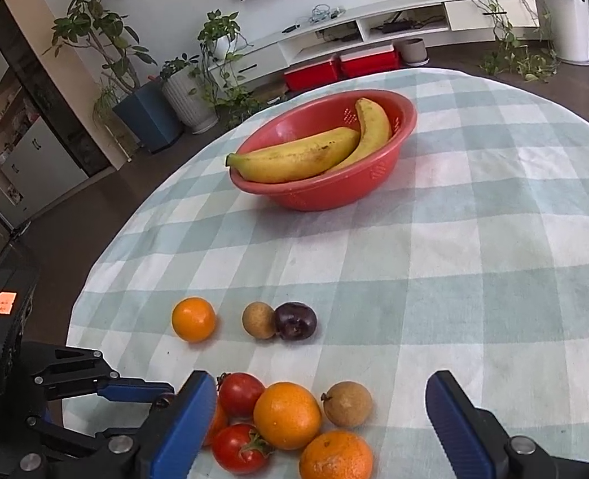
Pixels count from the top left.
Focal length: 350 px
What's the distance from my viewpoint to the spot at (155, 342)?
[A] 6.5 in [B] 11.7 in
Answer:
[B] 11.7 in
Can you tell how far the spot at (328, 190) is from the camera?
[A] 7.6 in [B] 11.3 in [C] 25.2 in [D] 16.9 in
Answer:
[B] 11.3 in
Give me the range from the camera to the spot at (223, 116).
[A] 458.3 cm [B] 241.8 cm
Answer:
[B] 241.8 cm
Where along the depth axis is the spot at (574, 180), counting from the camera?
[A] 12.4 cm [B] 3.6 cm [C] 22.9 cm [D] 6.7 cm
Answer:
[C] 22.9 cm
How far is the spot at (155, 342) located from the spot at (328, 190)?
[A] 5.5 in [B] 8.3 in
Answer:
[B] 8.3 in
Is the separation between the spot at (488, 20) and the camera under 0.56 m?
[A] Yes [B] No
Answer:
[B] No
